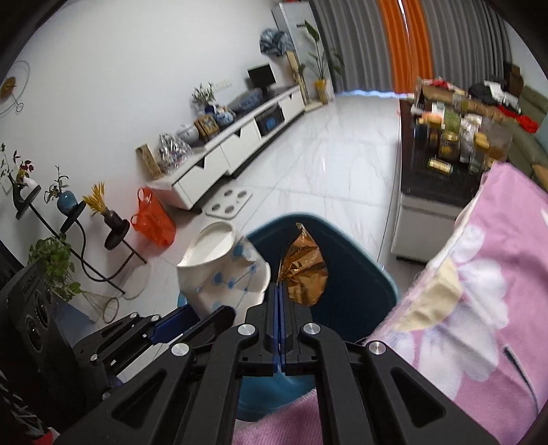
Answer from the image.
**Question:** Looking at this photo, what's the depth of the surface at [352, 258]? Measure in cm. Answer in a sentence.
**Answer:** Its depth is about 20.7 centimetres.

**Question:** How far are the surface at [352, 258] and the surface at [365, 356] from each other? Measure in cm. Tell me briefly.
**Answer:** Approximately 15.2 centimetres.

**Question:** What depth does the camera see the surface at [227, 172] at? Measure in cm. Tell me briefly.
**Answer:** About 156.6 centimetres.

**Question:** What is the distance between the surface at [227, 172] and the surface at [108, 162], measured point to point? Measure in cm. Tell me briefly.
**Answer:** About 93.3 centimetres, straight-line.

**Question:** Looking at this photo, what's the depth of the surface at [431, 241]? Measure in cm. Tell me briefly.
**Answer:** About 62.6 centimetres.

